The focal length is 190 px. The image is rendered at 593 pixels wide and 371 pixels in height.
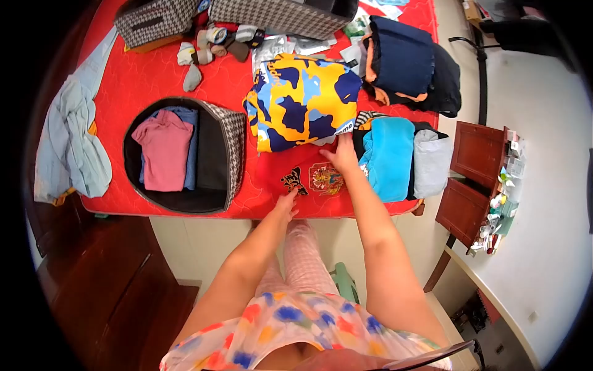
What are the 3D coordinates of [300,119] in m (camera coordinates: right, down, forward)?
(-0.034, -0.186, 0.463)

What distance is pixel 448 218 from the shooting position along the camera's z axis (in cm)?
119.4

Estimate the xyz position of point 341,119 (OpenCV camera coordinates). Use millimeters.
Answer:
(76, -200, 493)

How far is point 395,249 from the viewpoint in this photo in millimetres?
335

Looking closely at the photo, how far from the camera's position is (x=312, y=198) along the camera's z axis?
0.727 meters

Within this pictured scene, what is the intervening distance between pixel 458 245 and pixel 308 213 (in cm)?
159.1

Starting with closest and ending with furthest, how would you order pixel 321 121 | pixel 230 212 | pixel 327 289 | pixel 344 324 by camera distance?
1. pixel 344 324
2. pixel 321 121
3. pixel 327 289
4. pixel 230 212

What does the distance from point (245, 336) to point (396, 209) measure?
764mm

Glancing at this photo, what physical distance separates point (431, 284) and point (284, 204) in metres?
2.269

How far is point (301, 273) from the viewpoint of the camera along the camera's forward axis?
1.971 feet

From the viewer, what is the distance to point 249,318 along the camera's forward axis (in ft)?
0.747

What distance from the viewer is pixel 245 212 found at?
0.728 meters

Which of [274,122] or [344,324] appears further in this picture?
[274,122]

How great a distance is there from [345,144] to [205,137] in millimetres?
503

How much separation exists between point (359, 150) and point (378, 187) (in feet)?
0.443

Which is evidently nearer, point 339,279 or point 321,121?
point 321,121

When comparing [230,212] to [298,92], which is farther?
[230,212]

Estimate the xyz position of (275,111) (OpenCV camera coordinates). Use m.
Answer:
(-0.095, -0.202, 0.440)

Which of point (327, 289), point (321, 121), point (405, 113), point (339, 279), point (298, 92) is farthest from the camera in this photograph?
point (339, 279)

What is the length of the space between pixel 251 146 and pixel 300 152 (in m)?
0.182

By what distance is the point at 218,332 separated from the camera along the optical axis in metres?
0.182

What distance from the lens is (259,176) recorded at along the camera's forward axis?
0.615 meters

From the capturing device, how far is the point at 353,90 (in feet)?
1.525
